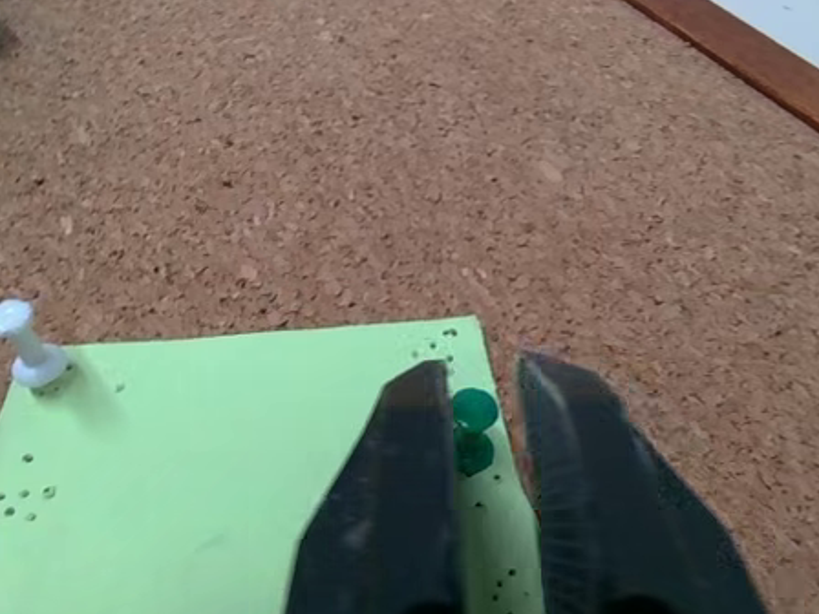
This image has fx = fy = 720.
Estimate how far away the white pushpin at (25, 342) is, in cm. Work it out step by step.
Physical size ≈ 1.4 cm
Edges: (0, 301), (49, 383)
Size in pixels = √((49 − 0)² + (383 − 301)²) = 96 px
Distance from the camera = focal length × physical size ÷ size in pixels = 720 × 1.4 ÷ 96 = 10.5 cm
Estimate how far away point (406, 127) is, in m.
0.155
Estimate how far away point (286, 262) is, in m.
0.130
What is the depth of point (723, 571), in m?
0.065
